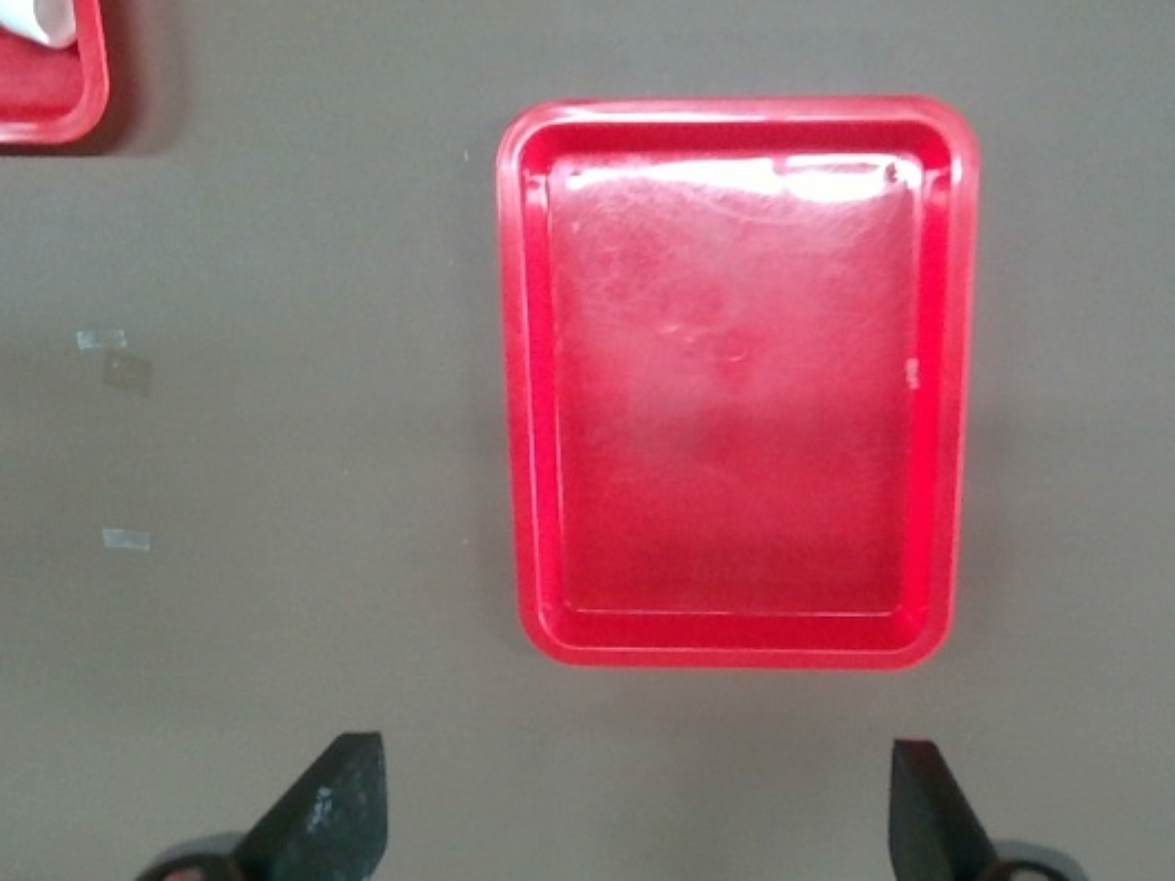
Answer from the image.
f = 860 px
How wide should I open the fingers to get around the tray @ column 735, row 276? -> About 10.5 inches.
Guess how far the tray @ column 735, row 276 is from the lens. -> About 20.1 inches.
